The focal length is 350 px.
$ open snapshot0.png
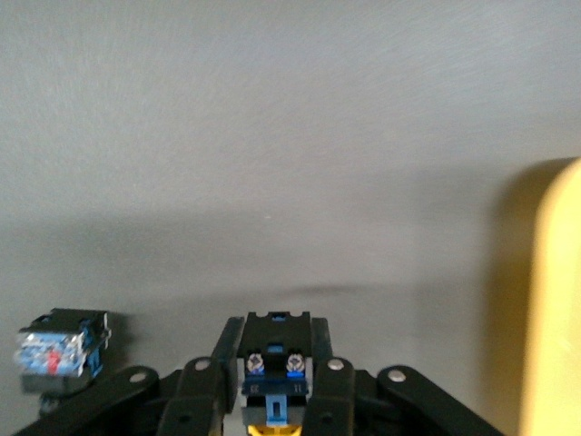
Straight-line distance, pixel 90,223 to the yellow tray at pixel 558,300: 259 mm.
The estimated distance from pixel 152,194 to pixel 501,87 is 202 mm.
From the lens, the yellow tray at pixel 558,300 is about 180 mm away.
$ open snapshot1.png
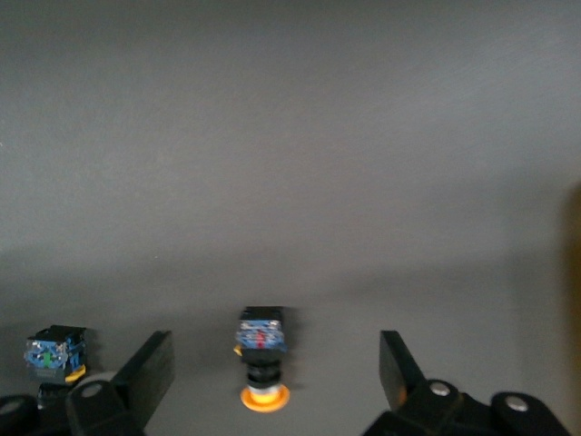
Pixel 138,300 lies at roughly 310 mm from the camera.
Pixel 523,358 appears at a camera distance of 298 mm.
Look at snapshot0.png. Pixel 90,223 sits 202 mm from the camera.
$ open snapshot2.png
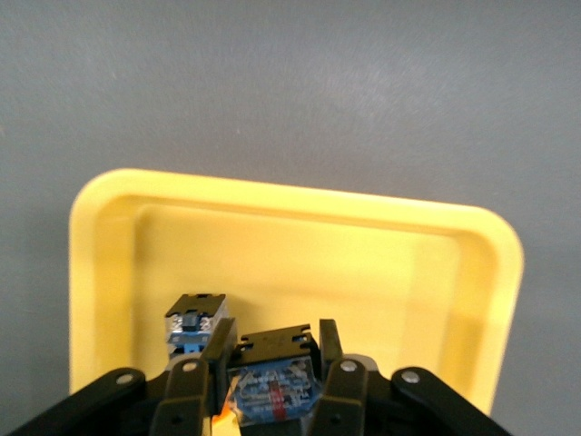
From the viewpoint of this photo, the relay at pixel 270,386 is 129 mm away.
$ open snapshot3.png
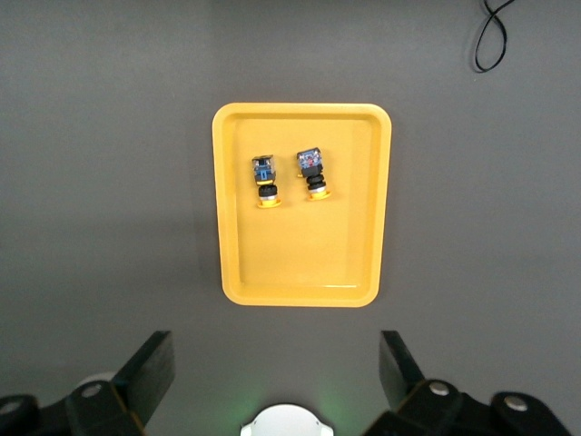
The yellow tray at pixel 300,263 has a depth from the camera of 615 mm.
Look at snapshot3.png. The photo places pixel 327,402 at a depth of 704 mm.
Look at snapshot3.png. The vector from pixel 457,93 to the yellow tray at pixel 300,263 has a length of 367 mm.
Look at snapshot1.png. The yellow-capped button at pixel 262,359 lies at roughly 279 mm from the camera.
